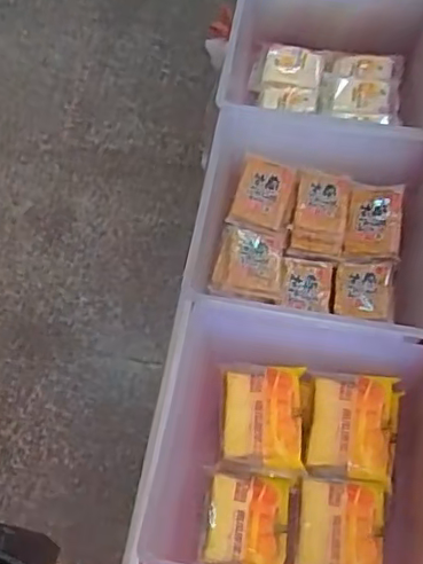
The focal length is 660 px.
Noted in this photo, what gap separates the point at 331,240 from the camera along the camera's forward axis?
897mm

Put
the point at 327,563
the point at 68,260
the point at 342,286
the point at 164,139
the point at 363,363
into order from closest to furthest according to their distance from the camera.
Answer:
1. the point at 327,563
2. the point at 363,363
3. the point at 342,286
4. the point at 68,260
5. the point at 164,139

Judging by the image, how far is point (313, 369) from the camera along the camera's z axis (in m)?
0.792

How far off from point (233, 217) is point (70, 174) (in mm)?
1114

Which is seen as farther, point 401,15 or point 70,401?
point 70,401

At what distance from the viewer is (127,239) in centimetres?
179.0

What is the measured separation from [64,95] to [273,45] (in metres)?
1.109

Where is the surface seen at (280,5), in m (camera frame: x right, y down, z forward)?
(0.101, -0.422, 1.094)

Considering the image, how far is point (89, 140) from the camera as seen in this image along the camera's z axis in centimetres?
195.5

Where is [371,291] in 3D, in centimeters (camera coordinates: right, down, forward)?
(20.2, 1.7, 86.7)

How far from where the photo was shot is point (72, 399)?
5.064 feet

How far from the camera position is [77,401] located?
154.0 centimetres

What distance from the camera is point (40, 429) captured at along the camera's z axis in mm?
1500

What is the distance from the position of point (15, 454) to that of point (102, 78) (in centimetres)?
119.3

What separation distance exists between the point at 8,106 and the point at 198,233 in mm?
1366

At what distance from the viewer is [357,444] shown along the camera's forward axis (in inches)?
29.74

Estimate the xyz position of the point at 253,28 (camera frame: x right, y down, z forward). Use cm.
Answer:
(6.1, -39.5, 110.9)

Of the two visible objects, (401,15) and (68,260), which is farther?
(68,260)

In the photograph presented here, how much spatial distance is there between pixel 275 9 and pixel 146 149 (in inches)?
35.00

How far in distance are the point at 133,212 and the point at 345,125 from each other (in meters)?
1.019

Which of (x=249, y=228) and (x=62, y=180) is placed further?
(x=62, y=180)

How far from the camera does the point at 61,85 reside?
2.092 m

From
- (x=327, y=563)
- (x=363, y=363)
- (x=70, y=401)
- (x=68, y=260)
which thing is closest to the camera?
(x=327, y=563)
